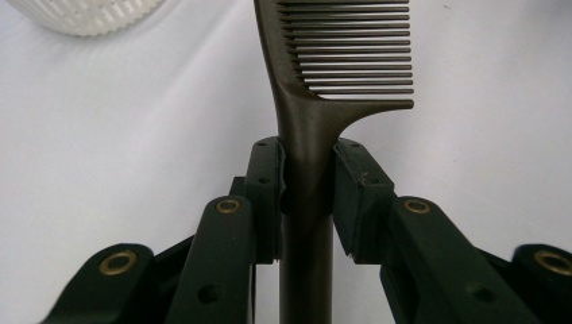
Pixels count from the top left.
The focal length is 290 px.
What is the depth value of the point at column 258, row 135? 17.1 cm
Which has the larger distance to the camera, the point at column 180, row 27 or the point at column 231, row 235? The point at column 180, row 27
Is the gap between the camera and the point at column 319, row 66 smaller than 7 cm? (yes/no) No
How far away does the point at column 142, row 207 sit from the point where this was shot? 15.8 cm
